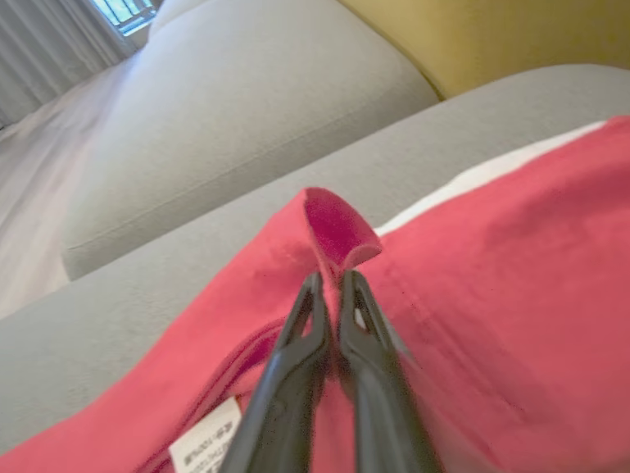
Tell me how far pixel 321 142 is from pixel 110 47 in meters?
3.41

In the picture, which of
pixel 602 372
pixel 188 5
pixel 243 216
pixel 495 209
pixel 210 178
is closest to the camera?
pixel 602 372

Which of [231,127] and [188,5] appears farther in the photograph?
[188,5]

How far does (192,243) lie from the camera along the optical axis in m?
0.34

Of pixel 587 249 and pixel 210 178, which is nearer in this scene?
pixel 587 249

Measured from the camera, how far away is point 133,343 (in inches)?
10.70

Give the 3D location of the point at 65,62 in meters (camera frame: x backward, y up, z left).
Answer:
(-3.213, 1.350, 1.934)

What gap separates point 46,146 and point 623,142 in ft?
9.10

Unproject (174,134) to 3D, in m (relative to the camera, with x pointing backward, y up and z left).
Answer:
(-0.575, 0.142, 0.195)

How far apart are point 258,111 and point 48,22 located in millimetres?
3444

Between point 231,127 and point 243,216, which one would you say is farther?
point 231,127

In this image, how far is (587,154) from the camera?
7.14 inches

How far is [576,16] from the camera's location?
15.87 inches

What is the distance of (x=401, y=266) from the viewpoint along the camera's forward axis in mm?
194

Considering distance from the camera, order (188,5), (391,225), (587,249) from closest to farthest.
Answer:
(587,249), (391,225), (188,5)

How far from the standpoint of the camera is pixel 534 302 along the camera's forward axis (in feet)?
0.49

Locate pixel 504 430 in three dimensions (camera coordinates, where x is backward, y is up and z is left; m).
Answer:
(-0.129, -0.065, -0.063)

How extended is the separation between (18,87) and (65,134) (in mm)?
1405

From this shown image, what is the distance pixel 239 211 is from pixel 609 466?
0.30 meters

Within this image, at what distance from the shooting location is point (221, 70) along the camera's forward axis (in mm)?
674

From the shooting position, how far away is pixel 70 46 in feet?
10.32

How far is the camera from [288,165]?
1.611ft

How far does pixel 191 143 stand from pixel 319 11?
0.39 metres
